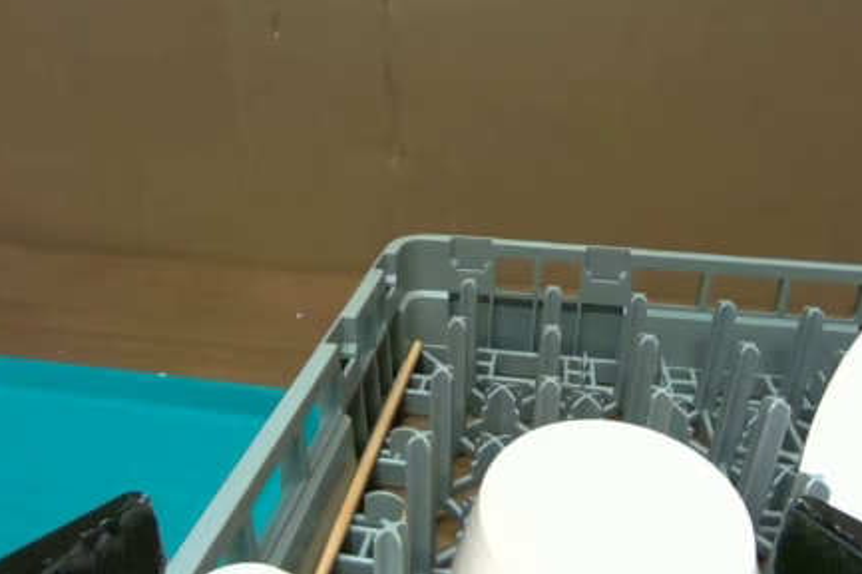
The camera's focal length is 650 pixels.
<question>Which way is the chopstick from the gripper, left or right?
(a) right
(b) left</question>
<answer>b</answer>
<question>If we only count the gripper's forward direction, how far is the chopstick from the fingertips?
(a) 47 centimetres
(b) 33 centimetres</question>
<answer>b</answer>
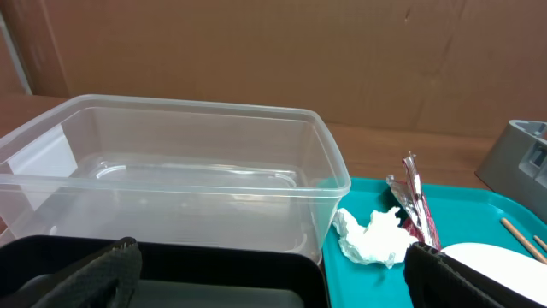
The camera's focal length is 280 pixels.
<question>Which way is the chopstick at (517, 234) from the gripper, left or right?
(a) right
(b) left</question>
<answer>a</answer>
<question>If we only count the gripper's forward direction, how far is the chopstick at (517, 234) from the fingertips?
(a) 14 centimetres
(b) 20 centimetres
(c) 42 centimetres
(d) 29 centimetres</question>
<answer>b</answer>
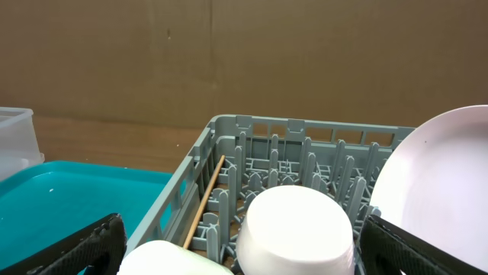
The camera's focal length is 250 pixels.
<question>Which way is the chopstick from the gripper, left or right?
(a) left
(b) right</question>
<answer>a</answer>
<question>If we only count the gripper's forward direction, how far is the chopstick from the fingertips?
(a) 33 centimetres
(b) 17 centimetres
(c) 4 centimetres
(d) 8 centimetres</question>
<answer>a</answer>
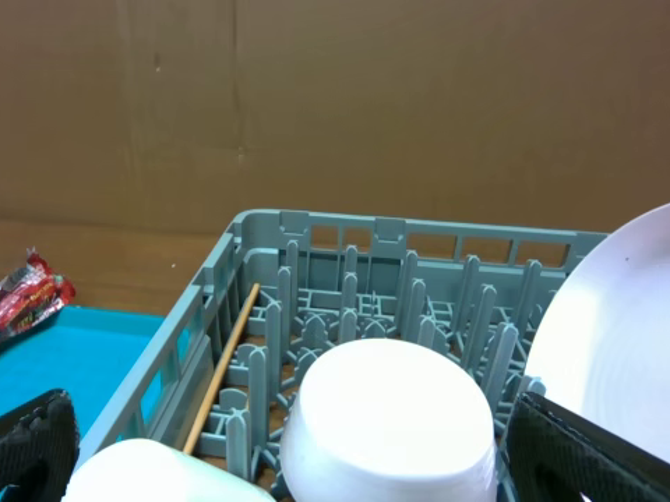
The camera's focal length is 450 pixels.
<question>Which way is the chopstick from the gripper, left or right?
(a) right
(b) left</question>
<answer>b</answer>
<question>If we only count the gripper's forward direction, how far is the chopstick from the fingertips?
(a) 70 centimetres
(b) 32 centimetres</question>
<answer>b</answer>
